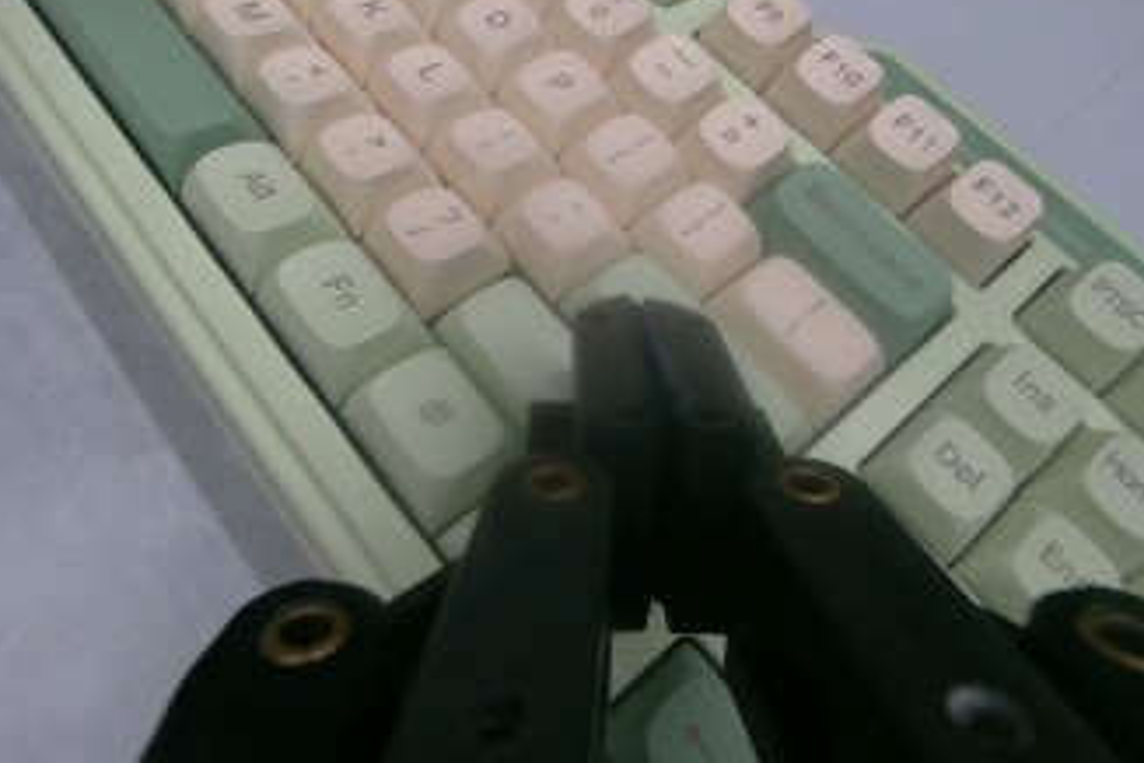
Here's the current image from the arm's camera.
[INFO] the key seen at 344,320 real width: 0.7 in
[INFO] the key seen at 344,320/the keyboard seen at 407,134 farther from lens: the keyboard
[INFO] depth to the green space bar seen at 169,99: 4.8 in
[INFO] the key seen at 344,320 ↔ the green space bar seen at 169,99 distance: 2.0 in
